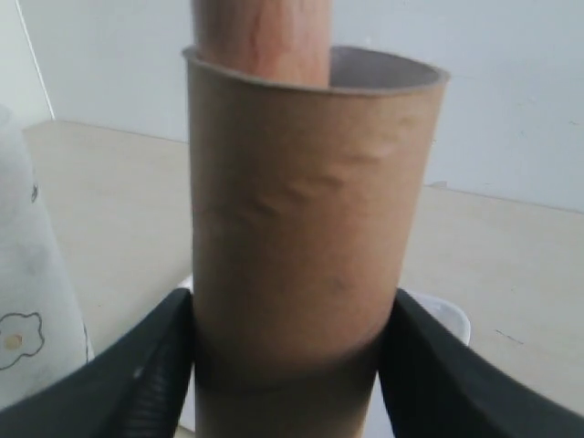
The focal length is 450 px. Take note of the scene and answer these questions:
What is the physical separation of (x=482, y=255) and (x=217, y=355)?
1.430ft

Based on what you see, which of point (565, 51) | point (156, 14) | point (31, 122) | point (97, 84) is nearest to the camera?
point (565, 51)

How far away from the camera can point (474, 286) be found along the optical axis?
0.44 metres

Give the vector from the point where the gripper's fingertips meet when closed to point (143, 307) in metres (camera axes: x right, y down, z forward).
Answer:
(-0.141, 0.072, 0.316)

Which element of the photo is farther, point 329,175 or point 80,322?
point 80,322

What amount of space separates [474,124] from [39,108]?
2.697 ft

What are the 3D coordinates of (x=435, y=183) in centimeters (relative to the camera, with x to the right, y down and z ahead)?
(19.5, -2.1, 60.9)

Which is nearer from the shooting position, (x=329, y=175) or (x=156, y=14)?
(x=329, y=175)

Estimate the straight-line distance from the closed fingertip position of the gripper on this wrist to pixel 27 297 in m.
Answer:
0.12

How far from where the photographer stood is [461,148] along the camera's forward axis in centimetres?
56.8

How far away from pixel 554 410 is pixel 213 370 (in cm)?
6.7

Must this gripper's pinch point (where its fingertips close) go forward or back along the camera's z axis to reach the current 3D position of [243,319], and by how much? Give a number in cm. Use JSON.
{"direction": "back", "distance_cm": 2.9}

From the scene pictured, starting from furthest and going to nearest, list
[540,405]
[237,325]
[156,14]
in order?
1. [156,14]
2. [237,325]
3. [540,405]

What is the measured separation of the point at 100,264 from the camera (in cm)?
50.5

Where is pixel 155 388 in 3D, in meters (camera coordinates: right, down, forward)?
(-0.025, 0.035, 0.084)

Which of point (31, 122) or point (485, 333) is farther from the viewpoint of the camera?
point (31, 122)

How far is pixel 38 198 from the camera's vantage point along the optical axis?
184 mm

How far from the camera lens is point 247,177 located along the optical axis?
0.08 meters

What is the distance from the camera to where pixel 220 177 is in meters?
0.08

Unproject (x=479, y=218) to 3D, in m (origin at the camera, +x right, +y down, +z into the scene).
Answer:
(0.226, 0.023, 0.541)

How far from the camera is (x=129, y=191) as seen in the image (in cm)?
66.3

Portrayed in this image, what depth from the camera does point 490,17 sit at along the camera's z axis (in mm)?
484

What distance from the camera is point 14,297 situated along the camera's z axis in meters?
0.17

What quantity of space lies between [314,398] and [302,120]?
0.04 meters

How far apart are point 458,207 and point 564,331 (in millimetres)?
217

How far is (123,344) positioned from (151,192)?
59.2 cm

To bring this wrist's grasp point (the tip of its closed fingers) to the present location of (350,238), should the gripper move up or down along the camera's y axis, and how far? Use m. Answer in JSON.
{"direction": "up", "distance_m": 0.025}
